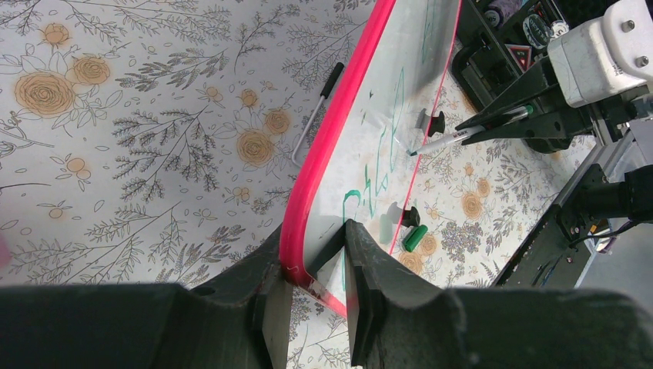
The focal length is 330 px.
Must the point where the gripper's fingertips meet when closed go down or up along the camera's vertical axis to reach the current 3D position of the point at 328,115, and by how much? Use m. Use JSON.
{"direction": "up", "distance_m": 0.041}

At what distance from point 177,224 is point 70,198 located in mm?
85

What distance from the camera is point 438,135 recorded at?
47.7cm

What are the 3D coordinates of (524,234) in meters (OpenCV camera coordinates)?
(0.317, 0.076, 0.531)

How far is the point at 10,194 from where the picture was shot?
0.838 ft

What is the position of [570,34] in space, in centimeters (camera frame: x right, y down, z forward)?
(13.2, -8.4, 17.8)

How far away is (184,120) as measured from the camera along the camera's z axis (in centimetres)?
32.3

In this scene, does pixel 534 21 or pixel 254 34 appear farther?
pixel 534 21

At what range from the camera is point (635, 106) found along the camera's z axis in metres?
0.22

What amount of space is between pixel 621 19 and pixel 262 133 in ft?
0.96

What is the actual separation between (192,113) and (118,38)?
0.09 meters

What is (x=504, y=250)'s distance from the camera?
1.655 ft

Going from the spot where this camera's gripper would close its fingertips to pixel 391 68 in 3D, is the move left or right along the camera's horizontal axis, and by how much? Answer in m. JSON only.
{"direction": "right", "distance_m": 0.030}

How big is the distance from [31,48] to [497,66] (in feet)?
1.88

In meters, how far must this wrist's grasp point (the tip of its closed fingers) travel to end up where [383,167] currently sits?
0.06

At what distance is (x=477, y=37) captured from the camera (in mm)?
505

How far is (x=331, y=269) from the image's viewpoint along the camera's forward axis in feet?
0.44

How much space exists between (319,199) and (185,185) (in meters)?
0.25

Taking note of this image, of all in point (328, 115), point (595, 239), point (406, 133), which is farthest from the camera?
point (595, 239)

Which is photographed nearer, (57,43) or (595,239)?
(57,43)

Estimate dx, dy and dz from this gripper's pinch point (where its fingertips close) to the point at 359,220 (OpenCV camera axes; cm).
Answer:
(1.8, -0.3, 1.8)

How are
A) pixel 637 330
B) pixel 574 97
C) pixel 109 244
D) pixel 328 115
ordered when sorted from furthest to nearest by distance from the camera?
pixel 109 244 > pixel 574 97 > pixel 328 115 > pixel 637 330

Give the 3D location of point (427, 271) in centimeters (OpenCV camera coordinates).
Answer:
(12.9, 10.9, 42.9)

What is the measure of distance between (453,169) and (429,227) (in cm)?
10.1

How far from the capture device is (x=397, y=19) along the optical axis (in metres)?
0.13

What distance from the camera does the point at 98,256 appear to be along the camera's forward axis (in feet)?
0.90

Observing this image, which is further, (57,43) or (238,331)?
(57,43)
